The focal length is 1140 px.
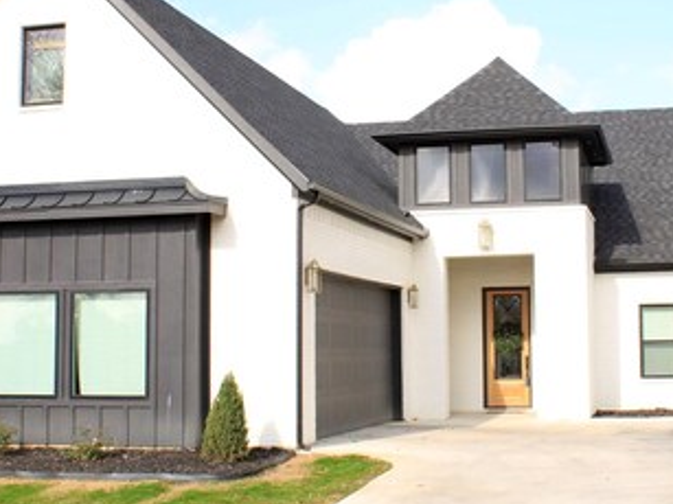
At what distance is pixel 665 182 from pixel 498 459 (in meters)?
12.4

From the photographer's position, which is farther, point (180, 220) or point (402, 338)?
point (402, 338)

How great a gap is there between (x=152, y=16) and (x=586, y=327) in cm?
939

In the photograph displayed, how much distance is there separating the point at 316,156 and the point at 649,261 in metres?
7.49

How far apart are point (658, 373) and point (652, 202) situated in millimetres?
4108

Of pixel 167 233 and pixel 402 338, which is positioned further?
pixel 402 338

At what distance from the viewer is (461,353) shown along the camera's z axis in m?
22.7

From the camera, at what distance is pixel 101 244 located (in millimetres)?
15706

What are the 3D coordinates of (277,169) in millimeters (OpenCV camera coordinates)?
(-786, -1102, 15424)

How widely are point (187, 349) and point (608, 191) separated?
12.7 meters

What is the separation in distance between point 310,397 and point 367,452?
115cm

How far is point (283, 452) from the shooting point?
1481cm

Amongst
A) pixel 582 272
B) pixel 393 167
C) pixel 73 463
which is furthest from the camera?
pixel 393 167

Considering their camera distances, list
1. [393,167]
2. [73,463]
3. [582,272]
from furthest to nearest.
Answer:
[393,167], [582,272], [73,463]

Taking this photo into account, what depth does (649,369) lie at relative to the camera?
21.9m

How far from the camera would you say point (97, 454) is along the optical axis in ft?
48.1

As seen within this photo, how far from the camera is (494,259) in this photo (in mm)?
22505

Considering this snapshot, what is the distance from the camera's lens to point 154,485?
43.0 ft

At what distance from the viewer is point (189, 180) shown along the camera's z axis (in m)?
15.9

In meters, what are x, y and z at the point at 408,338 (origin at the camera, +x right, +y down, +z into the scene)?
(1.31, 1.56, 20.57)

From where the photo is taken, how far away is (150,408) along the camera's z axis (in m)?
15.2

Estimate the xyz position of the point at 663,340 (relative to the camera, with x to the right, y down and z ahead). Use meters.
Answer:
(6.39, 1.74, 21.99)
